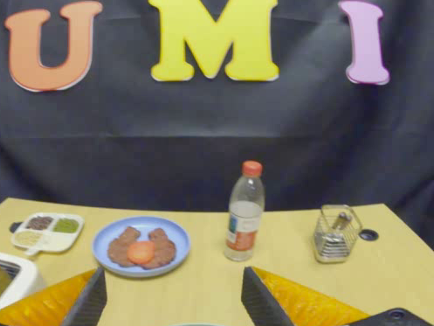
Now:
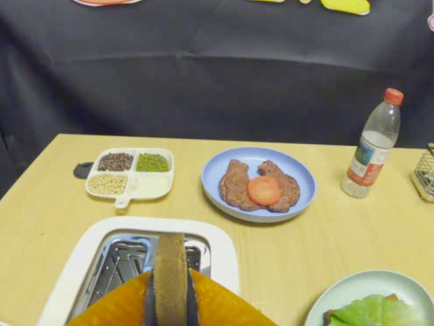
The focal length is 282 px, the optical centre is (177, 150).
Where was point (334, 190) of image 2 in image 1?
[214, 253]
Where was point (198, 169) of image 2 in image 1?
[96, 232]
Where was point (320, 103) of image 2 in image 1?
[233, 171]
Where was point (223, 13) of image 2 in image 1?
[138, 95]
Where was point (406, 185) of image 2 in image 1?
[304, 247]
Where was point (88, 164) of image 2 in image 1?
[19, 223]
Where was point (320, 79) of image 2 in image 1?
[229, 149]
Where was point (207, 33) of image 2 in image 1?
[123, 115]
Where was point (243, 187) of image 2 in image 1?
[125, 248]
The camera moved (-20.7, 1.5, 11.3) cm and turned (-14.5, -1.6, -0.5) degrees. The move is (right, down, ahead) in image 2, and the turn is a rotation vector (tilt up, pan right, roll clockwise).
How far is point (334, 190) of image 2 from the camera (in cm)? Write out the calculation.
Same point in image 1: (214, 253)
Lens distortion: too large to triangulate
Depth by eye ~ 48.1 cm
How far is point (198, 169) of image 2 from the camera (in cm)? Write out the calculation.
Same point in image 1: (96, 232)
Lens distortion: too large to triangulate
Depth by eye ~ 55.4 cm
